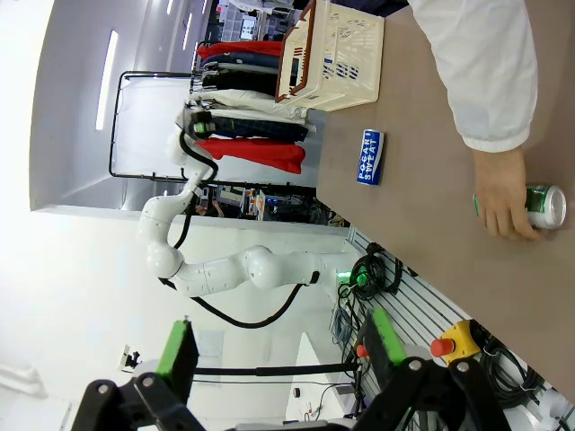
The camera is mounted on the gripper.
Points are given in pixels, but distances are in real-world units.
point <89, 311>–point <65, 95> distance - 1.62 m
point <89, 311> camera distance - 1.82 m
true distance point <163, 125> to point <132, 37> - 1.79 m
more distant of point <13, 211> / point <132, 37> - Point <132, 37>
d(point <34, 171>, point <13, 211>) - 0.31 m
point <259, 341> range from camera - 2.09 m
depth diff point <163, 125> - point <65, 95> - 0.59 m
